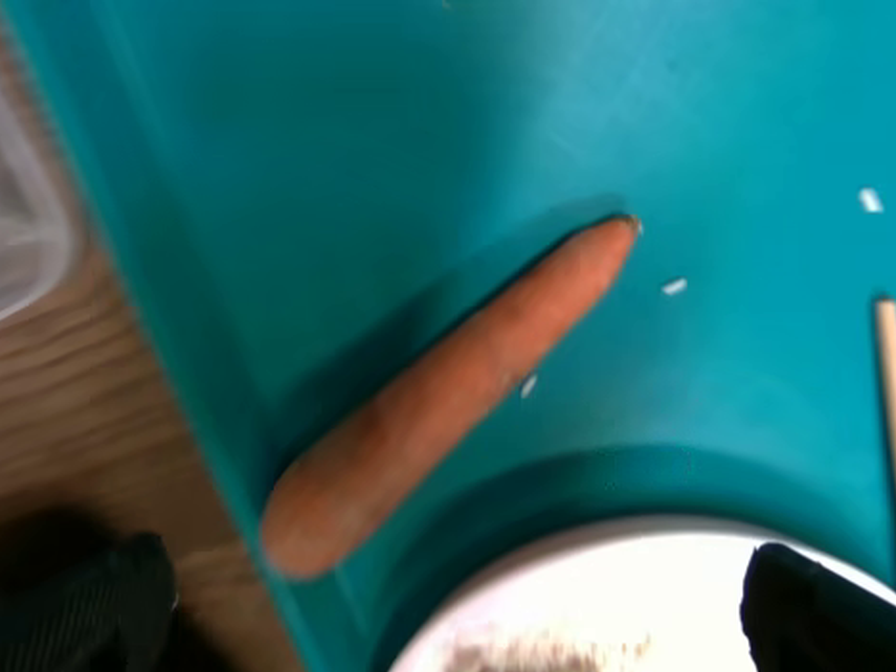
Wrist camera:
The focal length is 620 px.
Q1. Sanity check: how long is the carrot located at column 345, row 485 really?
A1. Approx. 126 millimeters.

